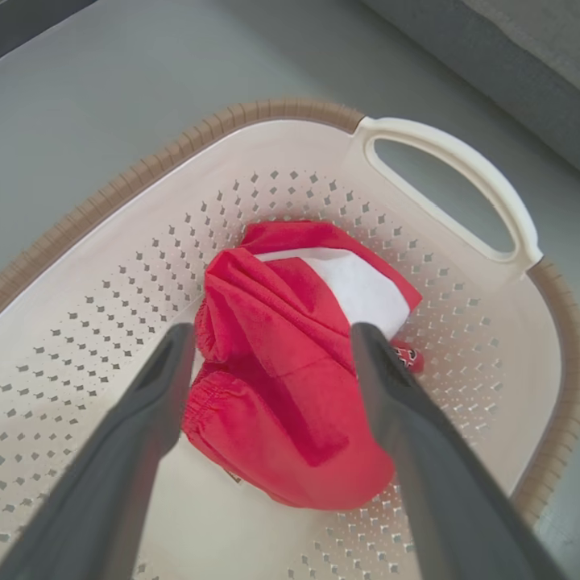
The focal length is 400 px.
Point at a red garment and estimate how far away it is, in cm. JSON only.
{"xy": [283, 387], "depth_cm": 22.9}
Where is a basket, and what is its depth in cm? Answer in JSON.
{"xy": [33, 267], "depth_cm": 17.9}
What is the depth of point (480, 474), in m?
0.069
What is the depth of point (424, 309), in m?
0.267
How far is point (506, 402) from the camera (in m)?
0.203
